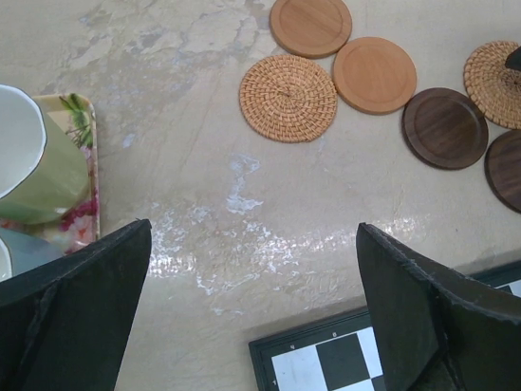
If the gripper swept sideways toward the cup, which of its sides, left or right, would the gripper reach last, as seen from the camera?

left

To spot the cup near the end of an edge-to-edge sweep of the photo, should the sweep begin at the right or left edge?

right

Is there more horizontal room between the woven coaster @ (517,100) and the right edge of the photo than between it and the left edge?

no

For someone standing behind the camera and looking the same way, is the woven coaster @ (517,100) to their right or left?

right

